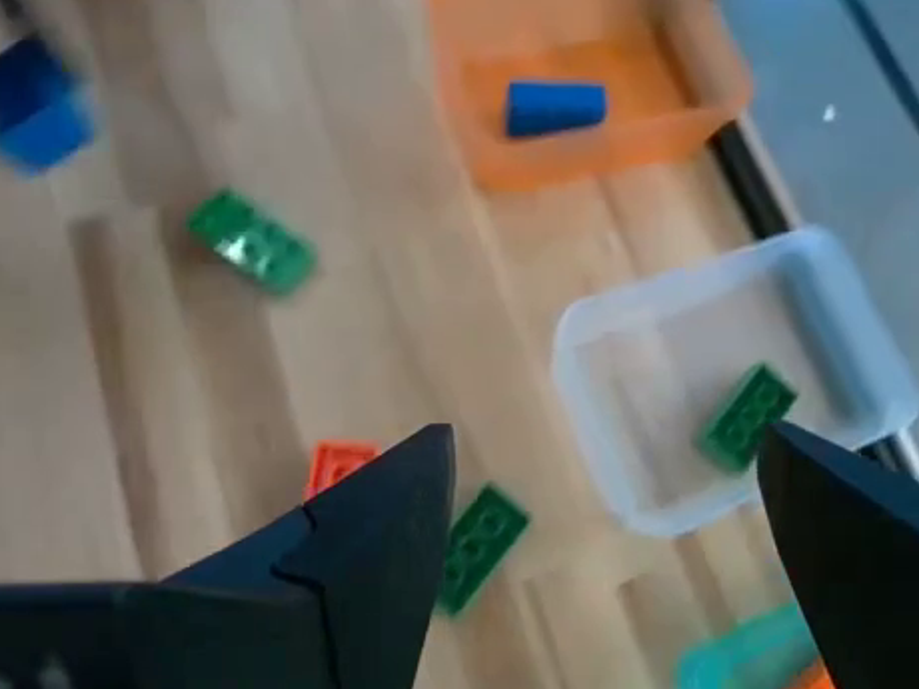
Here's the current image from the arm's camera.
(1) If a person looks straight into the lens, is the green studded brick near (762, 398) on their left side relative to the green block near (268, 252)?
Solution: yes
(2) If the green block near (268, 252) were removed, would the number of items to the right of the gripper, from the camera's view, go down?
Solution: no
